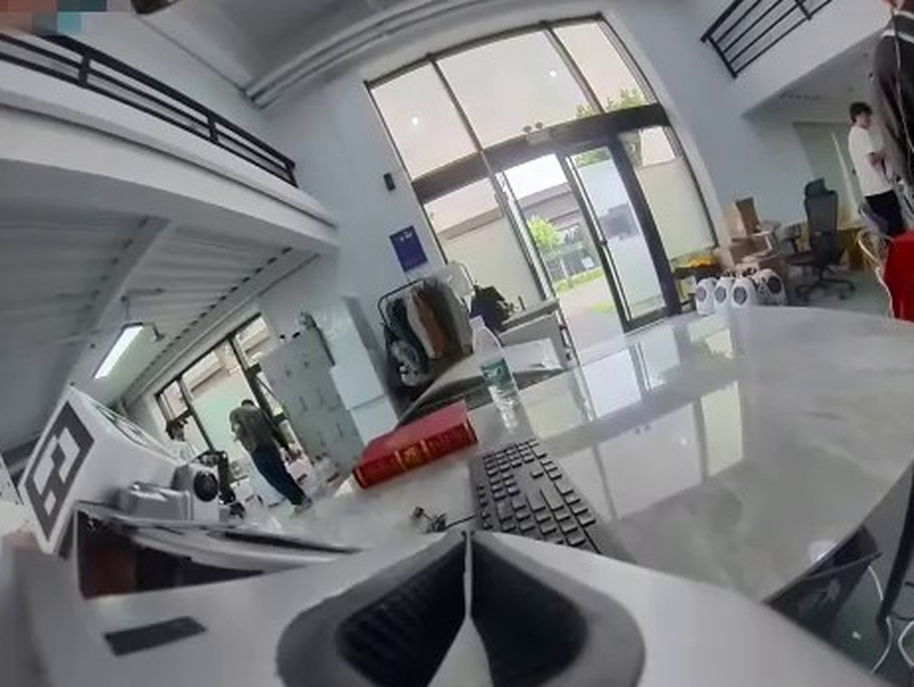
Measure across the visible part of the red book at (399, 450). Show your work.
True span: about 26.0 cm
Opposite edges: (355, 469), (470, 420)
Apparent span = sqrt((470 - 355)^2 + (469 - 420)^2) = 125 px
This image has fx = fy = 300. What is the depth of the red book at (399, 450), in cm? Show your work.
Depth = focal length * true span / apparent span = 300 * 26.0 / 125 = 62.4 cm
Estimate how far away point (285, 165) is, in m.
2.78
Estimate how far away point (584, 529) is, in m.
0.26
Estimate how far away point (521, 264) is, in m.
3.35
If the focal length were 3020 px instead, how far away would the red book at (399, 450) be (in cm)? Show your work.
Depth = focal length * true span / apparent span = 3020 * 26.0 / 125 = 628.2 cm
